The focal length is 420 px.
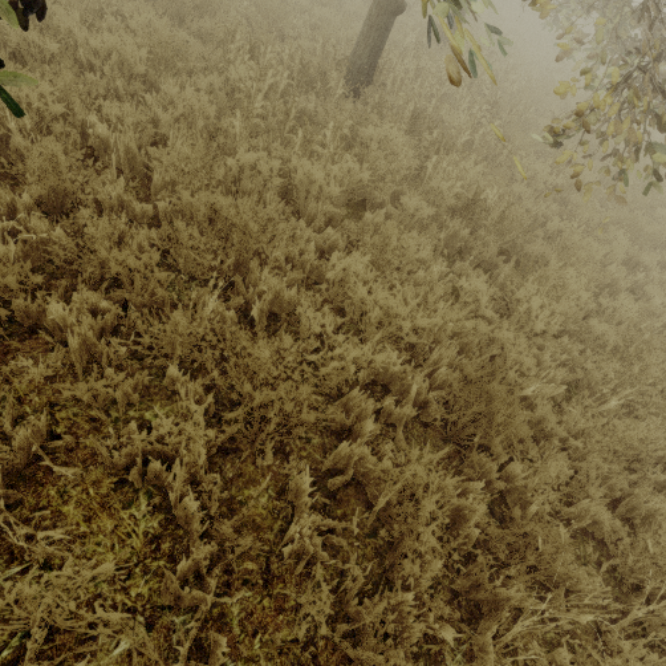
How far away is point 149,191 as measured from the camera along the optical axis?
420cm

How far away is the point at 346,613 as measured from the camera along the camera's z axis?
8.50ft

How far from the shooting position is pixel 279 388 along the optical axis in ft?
8.65

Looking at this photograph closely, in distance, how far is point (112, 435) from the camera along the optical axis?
2.78m

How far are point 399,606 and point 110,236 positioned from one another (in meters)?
3.18

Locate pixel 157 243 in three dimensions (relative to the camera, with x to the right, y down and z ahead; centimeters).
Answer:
(-139, -72, 340)

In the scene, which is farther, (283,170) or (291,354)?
(283,170)

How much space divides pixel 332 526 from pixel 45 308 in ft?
7.75

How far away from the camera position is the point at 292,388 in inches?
111

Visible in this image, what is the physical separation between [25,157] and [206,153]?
1433 millimetres

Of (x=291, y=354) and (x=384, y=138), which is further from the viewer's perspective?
(x=384, y=138)

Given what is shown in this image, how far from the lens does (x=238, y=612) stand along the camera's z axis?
2445mm

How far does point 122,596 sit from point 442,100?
336 inches

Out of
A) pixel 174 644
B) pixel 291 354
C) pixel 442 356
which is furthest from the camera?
pixel 442 356

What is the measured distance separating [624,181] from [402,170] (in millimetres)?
2472

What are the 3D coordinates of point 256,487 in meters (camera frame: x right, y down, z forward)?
(-0.48, 0.98, 2.85)

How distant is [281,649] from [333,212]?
364 centimetres

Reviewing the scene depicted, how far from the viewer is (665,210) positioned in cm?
718

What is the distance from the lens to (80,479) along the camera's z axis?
8.47 feet

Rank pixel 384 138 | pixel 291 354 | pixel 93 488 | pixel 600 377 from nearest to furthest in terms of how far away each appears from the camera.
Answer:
pixel 93 488 → pixel 291 354 → pixel 600 377 → pixel 384 138

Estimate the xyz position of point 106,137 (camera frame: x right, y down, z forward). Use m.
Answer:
(-2.19, -1.92, 4.11)

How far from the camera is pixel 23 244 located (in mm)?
3129

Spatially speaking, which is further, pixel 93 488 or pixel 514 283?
pixel 514 283
